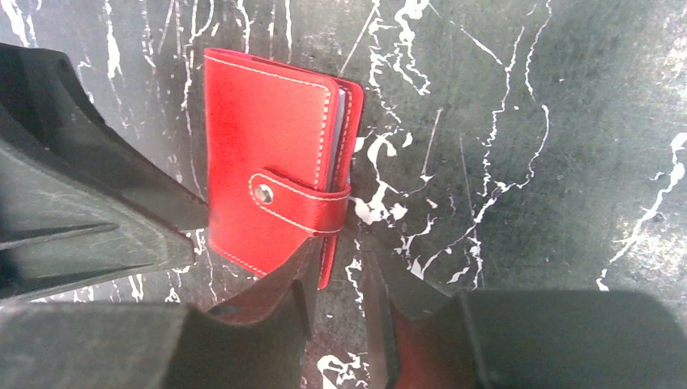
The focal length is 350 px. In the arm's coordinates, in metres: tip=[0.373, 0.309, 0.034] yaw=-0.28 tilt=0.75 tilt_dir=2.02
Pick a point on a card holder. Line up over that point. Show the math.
Card holder: at (279, 142)
Spot straight below the gripper: (358, 229)
Error right in the picture ≈ -0.026 m
Error up in the picture ≈ 0.041 m
Picture right, in the arm's axes = (cos(yaw), sin(yaw)) = (cos(-0.28), sin(-0.28)) = (0.961, -0.276)
Picture up, in the arm's axes = (-sin(yaw), cos(yaw)) = (0.276, 0.961)
Move = error right × picture right + error up × picture up = -0.026 × (0.961, -0.276) + 0.041 × (0.276, 0.961) = (-0.014, 0.047) m
New position = tip + move = (0.373, 0.309) + (-0.014, 0.047) = (0.359, 0.356) m
Length of the move = √((-0.014)² + 0.047²) = 0.049 m
Lined up to begin with (within 0.02 m)? 0.049 ≥ 0.02, so no
